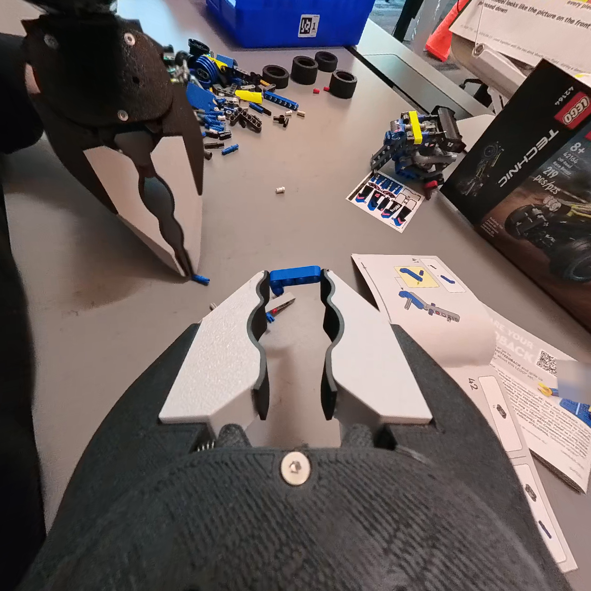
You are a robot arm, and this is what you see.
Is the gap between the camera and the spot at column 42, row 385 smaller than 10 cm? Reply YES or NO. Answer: NO
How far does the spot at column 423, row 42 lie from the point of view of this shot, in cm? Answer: 199.5 cm
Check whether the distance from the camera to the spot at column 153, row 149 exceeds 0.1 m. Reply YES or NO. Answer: YES
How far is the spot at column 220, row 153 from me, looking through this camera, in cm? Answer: 30.5 cm
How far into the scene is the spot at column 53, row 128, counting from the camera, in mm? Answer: 153 mm
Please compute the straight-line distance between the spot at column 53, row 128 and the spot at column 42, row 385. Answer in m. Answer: 0.166 m
